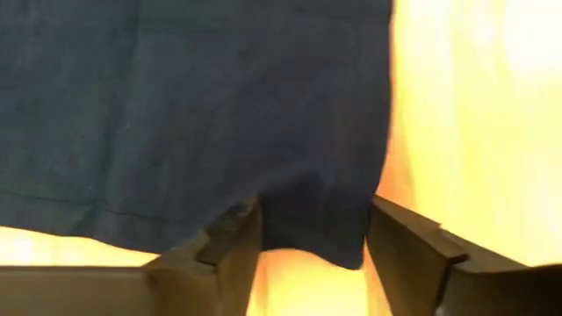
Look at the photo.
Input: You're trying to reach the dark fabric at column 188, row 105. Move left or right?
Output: left
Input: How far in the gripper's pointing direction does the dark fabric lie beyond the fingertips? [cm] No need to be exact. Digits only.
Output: 3
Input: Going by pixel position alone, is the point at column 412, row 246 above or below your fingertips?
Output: below
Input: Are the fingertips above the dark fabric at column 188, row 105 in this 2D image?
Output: no
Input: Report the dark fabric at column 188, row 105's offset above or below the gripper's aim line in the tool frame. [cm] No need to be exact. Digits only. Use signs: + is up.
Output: 4
